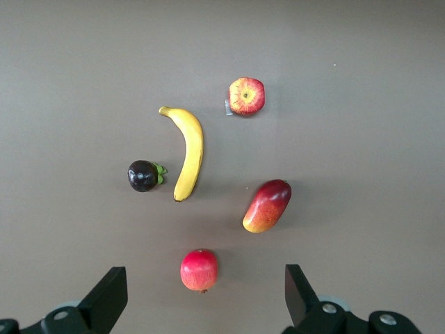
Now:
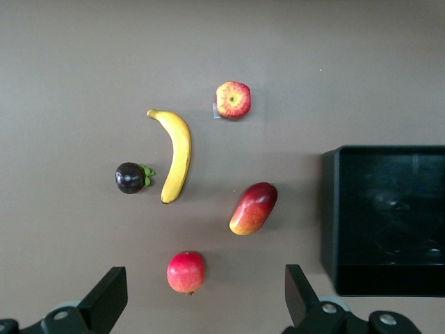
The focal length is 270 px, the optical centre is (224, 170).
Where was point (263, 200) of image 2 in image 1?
[277, 197]
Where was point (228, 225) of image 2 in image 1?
[241, 222]
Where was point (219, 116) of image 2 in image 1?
[231, 113]
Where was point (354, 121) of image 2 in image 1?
[369, 116]
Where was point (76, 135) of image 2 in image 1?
[87, 133]
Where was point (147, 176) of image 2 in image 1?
[159, 174]
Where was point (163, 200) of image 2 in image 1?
[176, 198]
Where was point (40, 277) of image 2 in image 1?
[53, 275]
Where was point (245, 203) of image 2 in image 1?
[258, 200]
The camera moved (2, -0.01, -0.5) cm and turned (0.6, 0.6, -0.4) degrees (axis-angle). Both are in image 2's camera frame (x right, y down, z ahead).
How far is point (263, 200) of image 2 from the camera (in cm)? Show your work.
Match in image 1: (277, 197)
Lens distortion: small
Without the rotation = (277, 197) rotated by (-0.6, -0.6, 0.4) degrees = (274, 200)
Parallax in x = 274 - 263 = 11 px
Pixels from centre = 274 - 224 = 50 px
Depth = (focal length * move right - pixels from centre * move ahead) / parallax = (270 * 2 - 50 * (-0.5)) / 11 = (540 - (-25)) / 11 = 565 / 11 = 51.4 cm
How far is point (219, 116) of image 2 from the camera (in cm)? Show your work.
Match in image 1: (231, 113)
Lens distortion: small
Without the rotation = (231, 113) rotated by (-0.6, -0.6, 0.4) degrees = (229, 116)
Parallax in x = 229 - 219 = 10 px
Pixels from centre = 229 - 224 = 5 px
Depth = (focal length * move right - pixels from centre * move ahead) / parallax = (270 * 2 - 5 * (-0.5)) / 10 = (540 - (-2.5)) / 10 = 542.5 / 10 = 54.2 cm
